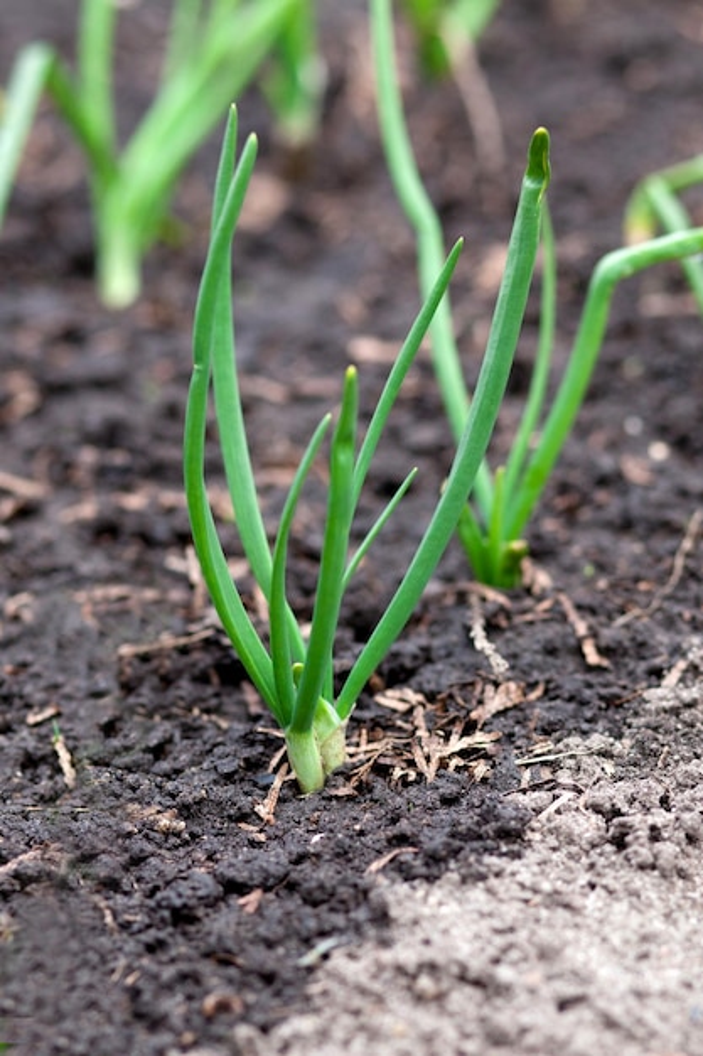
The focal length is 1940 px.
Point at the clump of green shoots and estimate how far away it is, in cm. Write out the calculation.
Location: (351, 454)
Opposite edges: (300, 783), (538, 130)
Span in the image = sqrt((538 - 300)^2 + (783 - 130)^2) = 695 px
True span ≈ 18.0 cm
Distance from the camera = focal length * true span / span in the image = 1940 * 18.0 / 695 = 50.2 cm
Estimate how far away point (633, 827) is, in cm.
50.1
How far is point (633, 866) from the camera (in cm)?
49.2
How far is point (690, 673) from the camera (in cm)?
56.3
